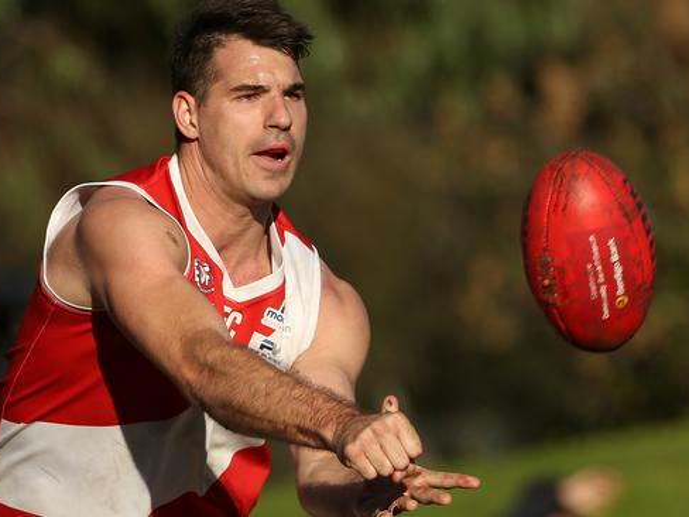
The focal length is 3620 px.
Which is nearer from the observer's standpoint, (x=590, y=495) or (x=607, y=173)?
(x=607, y=173)

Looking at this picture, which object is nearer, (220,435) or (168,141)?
(220,435)

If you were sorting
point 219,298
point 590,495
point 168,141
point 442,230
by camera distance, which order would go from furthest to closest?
point 442,230
point 168,141
point 590,495
point 219,298

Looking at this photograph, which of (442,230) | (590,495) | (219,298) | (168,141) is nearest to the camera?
(219,298)

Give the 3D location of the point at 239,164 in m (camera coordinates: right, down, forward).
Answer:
(-0.29, -0.26, 10.10)

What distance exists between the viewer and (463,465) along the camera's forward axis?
120 ft

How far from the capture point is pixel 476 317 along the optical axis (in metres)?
43.6

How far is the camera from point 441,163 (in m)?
44.0

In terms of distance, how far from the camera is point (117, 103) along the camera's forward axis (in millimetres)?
33853

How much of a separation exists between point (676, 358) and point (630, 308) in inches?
1317

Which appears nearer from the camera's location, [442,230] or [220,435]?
[220,435]

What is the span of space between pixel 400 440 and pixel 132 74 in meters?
26.0

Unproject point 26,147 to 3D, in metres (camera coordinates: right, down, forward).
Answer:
(-2.92, -1.01, 33.12)

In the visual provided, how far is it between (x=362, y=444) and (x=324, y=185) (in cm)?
3062

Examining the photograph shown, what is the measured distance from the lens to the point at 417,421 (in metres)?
45.0

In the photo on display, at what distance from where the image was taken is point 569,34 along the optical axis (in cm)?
3306

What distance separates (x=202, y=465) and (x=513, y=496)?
1624cm

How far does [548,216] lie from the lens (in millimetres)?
11282

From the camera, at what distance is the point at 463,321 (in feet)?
143

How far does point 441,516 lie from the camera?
27401 millimetres

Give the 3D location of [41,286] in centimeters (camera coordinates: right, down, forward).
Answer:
(-86, 8, 1022)

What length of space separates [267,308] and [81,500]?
0.77 metres

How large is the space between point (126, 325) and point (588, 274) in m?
2.50
